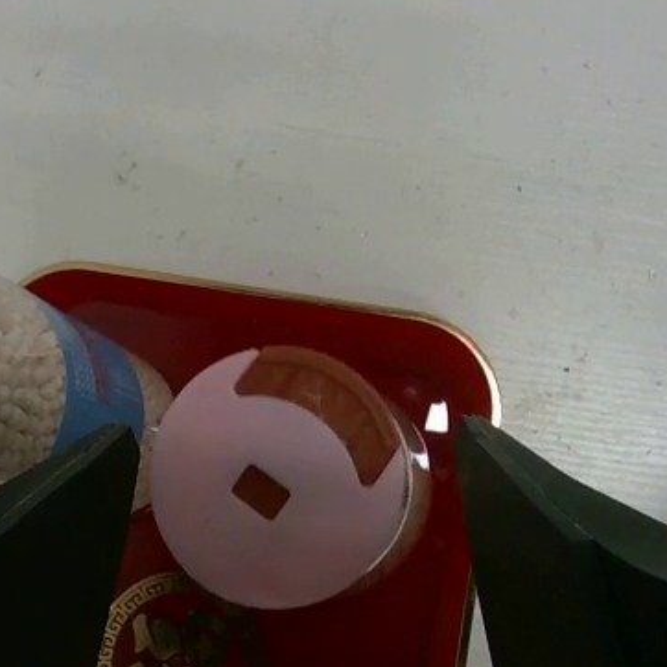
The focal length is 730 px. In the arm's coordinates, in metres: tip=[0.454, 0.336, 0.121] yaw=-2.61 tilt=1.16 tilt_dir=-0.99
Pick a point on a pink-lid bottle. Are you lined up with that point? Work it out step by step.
Pink-lid bottle: pixel (279, 503)
Spot straight below the gripper: (294, 437)
Offset right in the picture ≈ 0.001 m
Offset up in the picture ≈ -0.014 m
Picture right, in the arm's axes = (cos(yaw), sin(yaw)) = (cos(-2.61), sin(-2.61)) = (-0.862, -0.507)
Picture up, in the arm's axes = (-sin(yaw), cos(yaw)) = (0.507, -0.862)
Move = offset right × picture right + offset up × picture up = 0.001 × (-0.862, -0.507) + (-0.014) × (0.507, -0.862) = (-0.008, 0.012) m
New position = tip + move = (0.454, 0.336) + (-0.008, 0.012) = (0.446, 0.348) m
Distance to move = √((-0.008)² + 0.012²) = 0.014 m
Lined up (within 0.02 m)? 0.014 < 0.02, so yes
